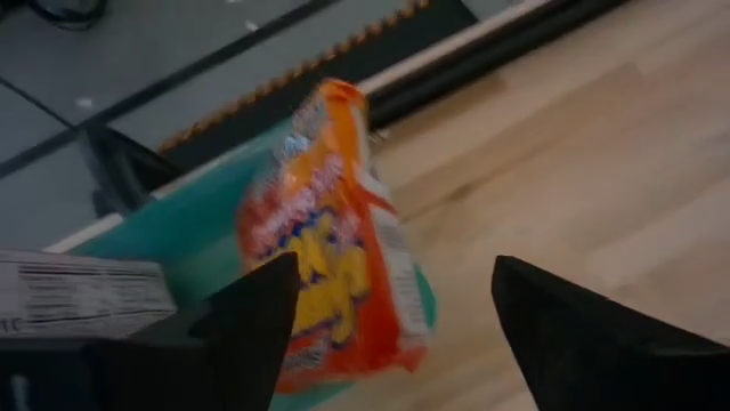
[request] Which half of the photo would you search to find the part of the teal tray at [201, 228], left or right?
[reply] left
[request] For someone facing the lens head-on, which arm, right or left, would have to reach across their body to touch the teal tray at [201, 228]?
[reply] left
